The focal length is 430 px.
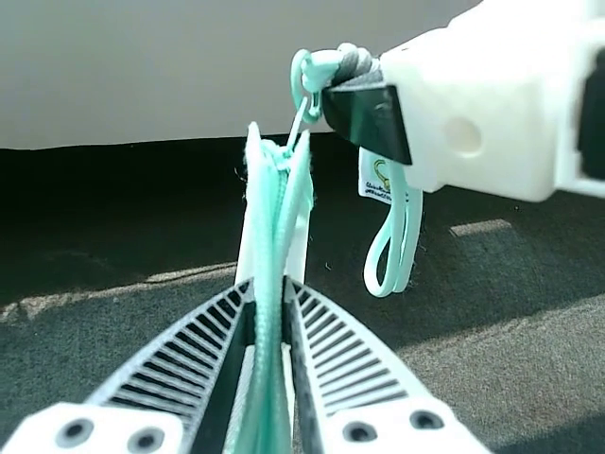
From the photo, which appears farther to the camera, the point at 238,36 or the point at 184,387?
the point at 238,36

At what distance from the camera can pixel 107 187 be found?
0.429 m

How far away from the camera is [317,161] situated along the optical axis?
1.684ft

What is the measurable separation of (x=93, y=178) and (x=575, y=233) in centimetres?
54.4

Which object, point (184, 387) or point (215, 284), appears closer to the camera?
point (184, 387)

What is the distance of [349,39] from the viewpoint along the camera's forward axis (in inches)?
17.49

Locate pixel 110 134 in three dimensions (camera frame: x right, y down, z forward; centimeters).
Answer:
(-19.4, -9.4, 43.1)

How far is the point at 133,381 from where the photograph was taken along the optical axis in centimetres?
8.6

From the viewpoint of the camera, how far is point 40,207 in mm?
399

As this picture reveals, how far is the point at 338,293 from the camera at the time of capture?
1.297 feet

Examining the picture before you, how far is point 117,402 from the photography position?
80 mm

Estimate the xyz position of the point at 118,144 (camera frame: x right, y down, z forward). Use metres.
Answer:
(-0.195, -0.088, 0.451)

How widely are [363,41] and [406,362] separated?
32.5cm

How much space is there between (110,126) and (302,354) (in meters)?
0.397

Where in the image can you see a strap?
[389,254]

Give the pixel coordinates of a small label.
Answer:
(377,181)

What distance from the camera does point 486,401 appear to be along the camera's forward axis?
35.0 centimetres

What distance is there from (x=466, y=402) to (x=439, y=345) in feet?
0.162

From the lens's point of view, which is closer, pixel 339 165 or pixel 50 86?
pixel 50 86
